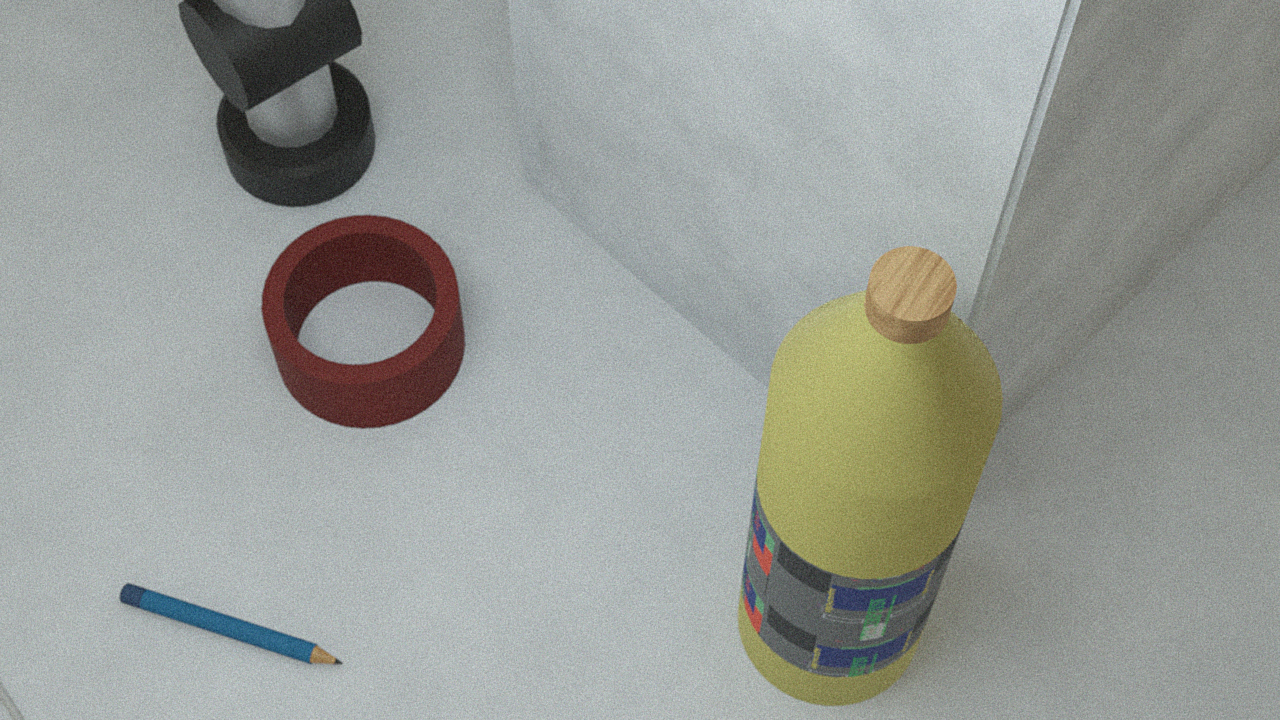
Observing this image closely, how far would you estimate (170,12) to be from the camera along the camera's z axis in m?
1.115

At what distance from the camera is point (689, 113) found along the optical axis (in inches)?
34.16

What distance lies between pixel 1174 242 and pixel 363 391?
423mm

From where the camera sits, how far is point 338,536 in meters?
0.959

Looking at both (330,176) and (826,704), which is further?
(330,176)

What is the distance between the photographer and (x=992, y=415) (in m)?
0.725

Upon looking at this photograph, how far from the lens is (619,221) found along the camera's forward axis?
100.1 centimetres

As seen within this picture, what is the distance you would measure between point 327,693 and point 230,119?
0.315 m

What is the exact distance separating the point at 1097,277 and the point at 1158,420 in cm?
10.9

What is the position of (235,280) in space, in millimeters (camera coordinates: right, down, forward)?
(-213, -42, 1029)

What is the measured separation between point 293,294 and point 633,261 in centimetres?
17.6

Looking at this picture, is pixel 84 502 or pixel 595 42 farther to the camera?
pixel 84 502

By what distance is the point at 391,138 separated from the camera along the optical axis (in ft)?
3.525

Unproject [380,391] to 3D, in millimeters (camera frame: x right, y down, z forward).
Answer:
(-127, 15, 956)

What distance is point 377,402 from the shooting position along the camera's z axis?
96.5cm

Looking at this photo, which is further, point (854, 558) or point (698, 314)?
point (698, 314)

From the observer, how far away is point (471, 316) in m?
1.020
